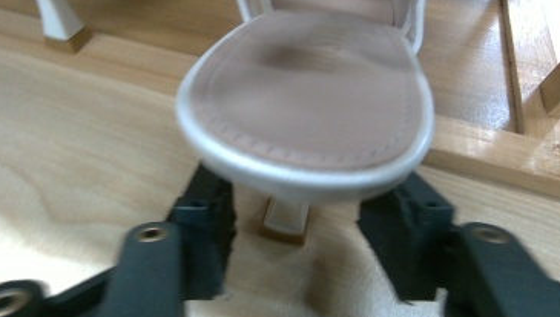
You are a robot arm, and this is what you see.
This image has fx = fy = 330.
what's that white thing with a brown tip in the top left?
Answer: looks like a shoe heel
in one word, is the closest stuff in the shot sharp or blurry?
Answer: blurry
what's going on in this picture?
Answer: a white high-heeled shoe with a beige insole is seen up close between dark gripper fingers, over a light wooden surface.
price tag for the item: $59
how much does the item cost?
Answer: $59
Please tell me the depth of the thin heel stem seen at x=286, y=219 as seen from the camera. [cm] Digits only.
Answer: 11.7
